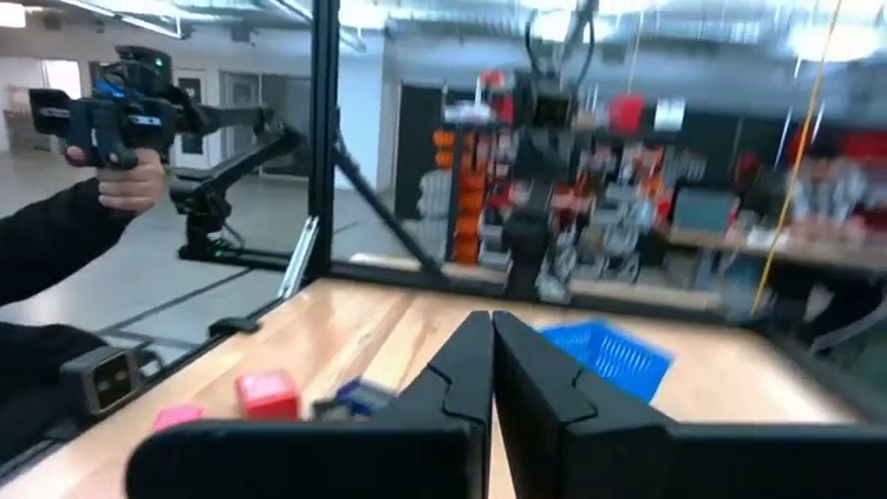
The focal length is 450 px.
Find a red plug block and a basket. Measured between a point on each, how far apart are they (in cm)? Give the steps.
Red plug block: pixel (266, 388), depth ≈ 39.9 cm
Basket: pixel (577, 340), depth ≈ 53.2 cm
Gap in the image plane ≈ 31.5 cm
Depth gap = 53.2 − 39.9 = 13.3 cm
Total distance = √(gap in the image plane² + depth gap²) = √(31.5² + 13.3²) = 34.2 cm
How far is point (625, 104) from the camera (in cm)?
206.6
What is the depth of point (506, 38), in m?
3.78
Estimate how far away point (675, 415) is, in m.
0.46
